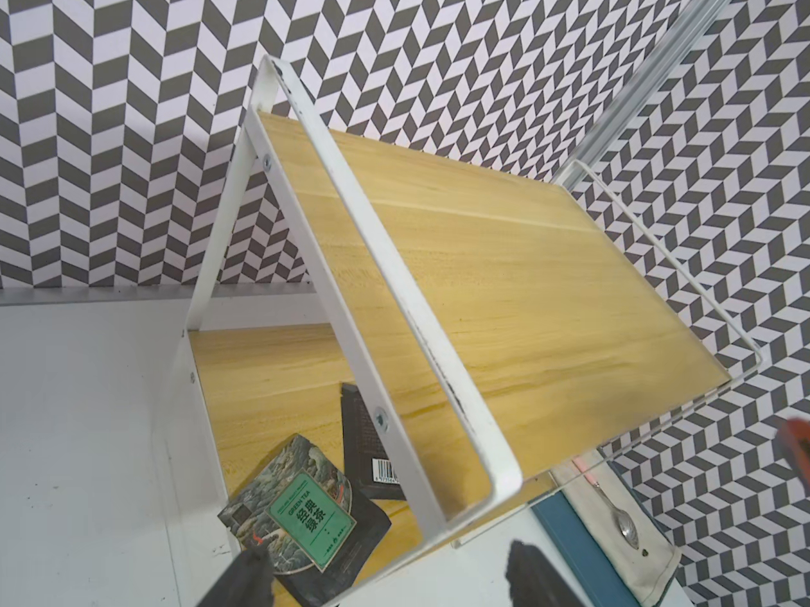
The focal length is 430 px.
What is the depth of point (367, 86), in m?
0.477
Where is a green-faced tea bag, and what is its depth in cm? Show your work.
Pixel: (306, 512)
Endpoints: (258, 473), (357, 573)
Size in the image = √((357 - 258)² + (573 - 473)²) = 141 px
Actual size ≈ 8.3 cm
Distance = focal length · actual size / size in the image = 430 · 8.3 / 141 = 25.3 cm
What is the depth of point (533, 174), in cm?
76.0
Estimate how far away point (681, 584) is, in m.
0.686
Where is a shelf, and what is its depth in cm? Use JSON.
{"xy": [518, 298], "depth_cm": 22.3}
